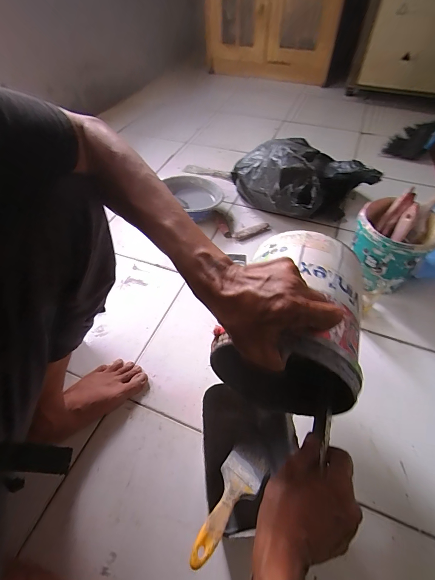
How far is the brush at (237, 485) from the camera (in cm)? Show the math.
Edges: (255, 450), (192, 569)
Physical size across the view ~ 18.2 cm
Size in the image = sqrt((255 - 192)**2 + (569 - 450)**2) = 135 px
Focal length ~ 290 px
Depth = focal length * physical size / size in the image = 290 * 18.2 / 135 = 39.1 cm
